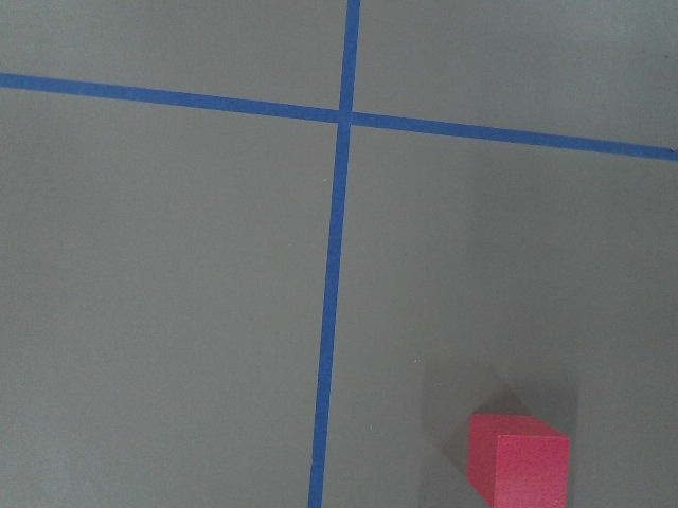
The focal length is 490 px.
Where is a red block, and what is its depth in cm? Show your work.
Pixel: (519, 455)
Opposite edges: (469, 459), (567, 465)
Size in the image = sqrt((567 - 469)**2 + (465 - 459)**2) = 98 px
Real size ~ 6.7 cm
Distance = focal length * real size / size in the image = 490 * 6.7 / 98 = 33.5 cm
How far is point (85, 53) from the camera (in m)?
0.347
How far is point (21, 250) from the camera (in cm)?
34.0
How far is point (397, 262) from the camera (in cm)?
36.8
